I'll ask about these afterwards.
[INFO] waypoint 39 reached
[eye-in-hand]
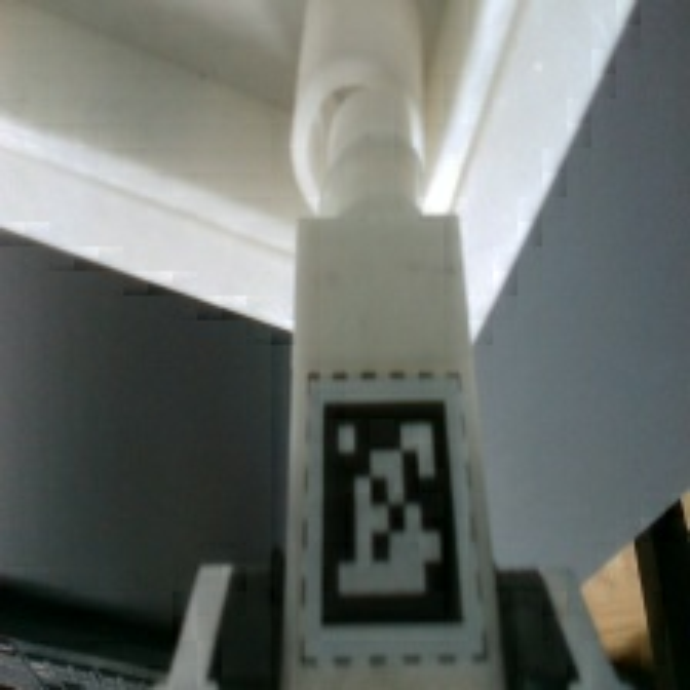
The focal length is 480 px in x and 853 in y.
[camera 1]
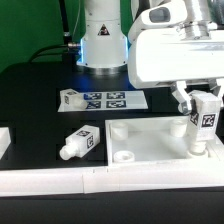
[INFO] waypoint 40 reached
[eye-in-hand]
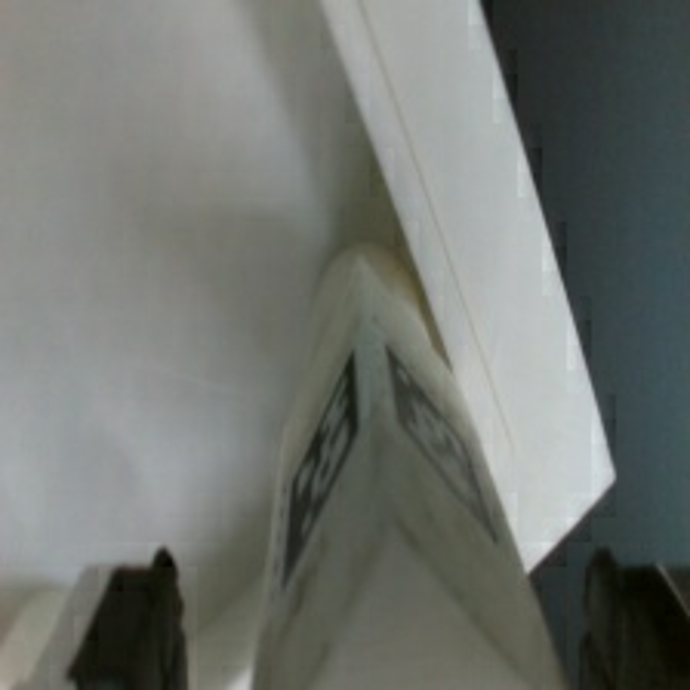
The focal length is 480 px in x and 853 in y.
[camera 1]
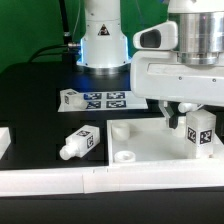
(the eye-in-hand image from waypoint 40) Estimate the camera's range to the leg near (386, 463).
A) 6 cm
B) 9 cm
A
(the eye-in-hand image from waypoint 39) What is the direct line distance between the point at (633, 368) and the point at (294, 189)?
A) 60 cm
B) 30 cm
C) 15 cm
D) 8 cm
C
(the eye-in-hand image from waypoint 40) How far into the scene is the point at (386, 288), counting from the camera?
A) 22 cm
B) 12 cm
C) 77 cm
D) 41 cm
B
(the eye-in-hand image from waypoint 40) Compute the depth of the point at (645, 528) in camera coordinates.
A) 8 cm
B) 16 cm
B
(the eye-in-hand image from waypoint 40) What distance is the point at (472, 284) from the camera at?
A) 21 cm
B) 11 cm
B
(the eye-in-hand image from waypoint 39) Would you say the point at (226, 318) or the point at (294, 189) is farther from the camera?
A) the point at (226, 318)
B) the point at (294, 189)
A
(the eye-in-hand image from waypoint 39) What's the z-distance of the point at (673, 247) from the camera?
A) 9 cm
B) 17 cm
B
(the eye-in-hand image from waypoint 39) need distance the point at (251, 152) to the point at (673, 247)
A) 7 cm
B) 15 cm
B
